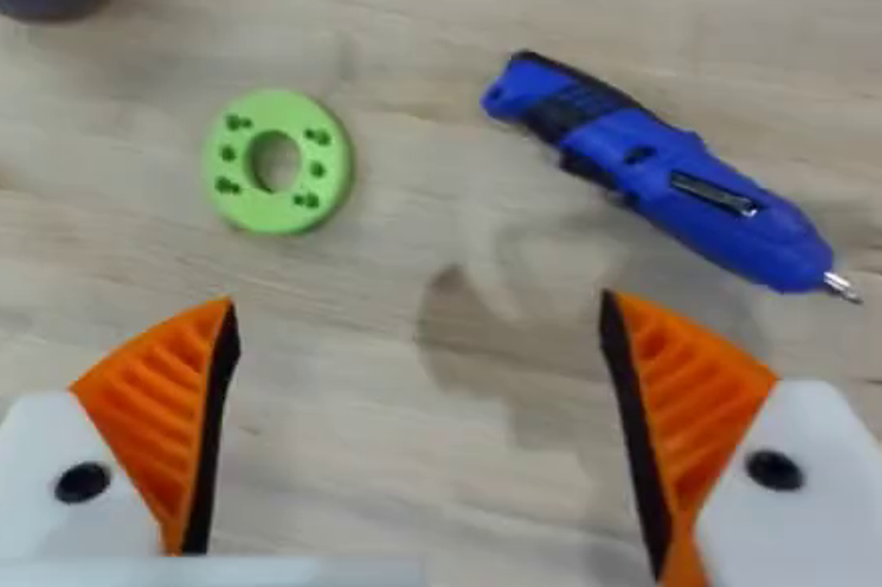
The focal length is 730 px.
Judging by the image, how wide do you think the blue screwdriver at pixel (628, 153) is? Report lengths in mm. 49
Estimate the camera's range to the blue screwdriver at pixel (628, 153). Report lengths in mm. 395
